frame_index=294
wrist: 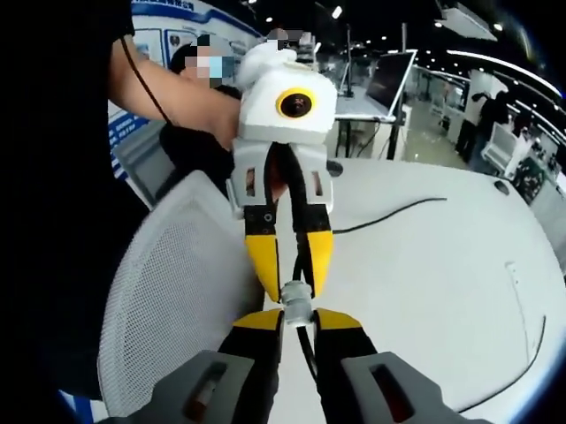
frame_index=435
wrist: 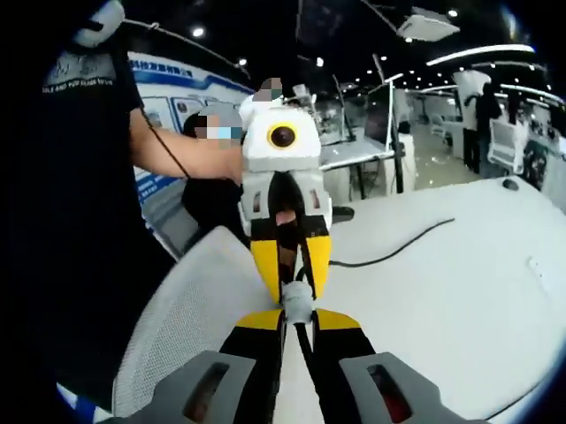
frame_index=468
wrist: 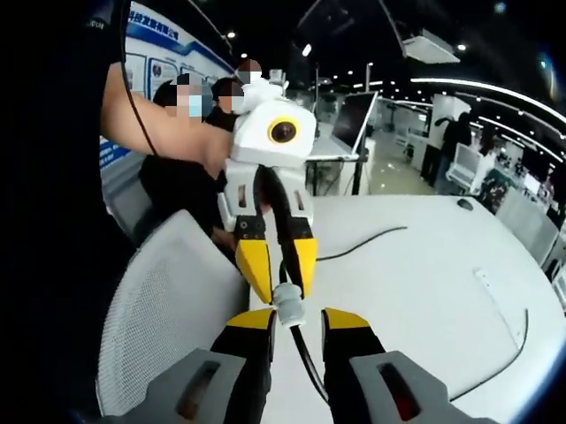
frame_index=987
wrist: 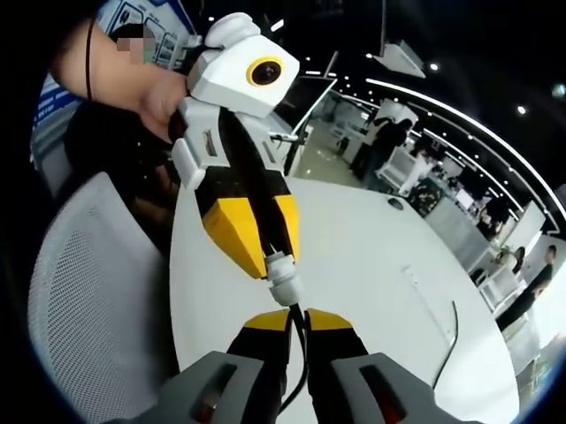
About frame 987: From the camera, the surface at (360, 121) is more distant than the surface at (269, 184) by 3.971 m.
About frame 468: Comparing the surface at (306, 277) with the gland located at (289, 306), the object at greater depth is the surface at (306, 277).
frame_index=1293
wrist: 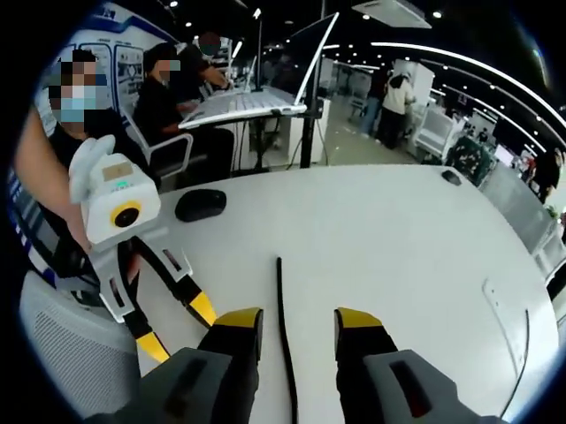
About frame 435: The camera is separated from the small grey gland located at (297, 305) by 0.113 m.
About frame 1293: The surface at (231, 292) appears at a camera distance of 0.215 m.
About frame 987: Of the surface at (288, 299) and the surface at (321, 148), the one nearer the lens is the surface at (288, 299).
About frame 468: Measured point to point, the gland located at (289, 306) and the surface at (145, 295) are 0.228 m apart.
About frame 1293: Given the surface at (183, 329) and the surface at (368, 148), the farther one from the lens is the surface at (368, 148).
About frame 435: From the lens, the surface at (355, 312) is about 0.274 m away.
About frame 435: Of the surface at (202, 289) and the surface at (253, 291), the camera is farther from the surface at (253, 291).
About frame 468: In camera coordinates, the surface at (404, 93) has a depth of 3.467 m.
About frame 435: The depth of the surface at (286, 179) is 0.180 m.
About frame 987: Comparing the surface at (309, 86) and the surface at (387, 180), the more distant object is the surface at (387, 180).
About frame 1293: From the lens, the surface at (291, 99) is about 0.338 m away.
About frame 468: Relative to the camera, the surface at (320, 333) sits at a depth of 0.263 m.
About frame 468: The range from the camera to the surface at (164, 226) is 0.263 m.
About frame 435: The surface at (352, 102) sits 3.614 m from the camera.
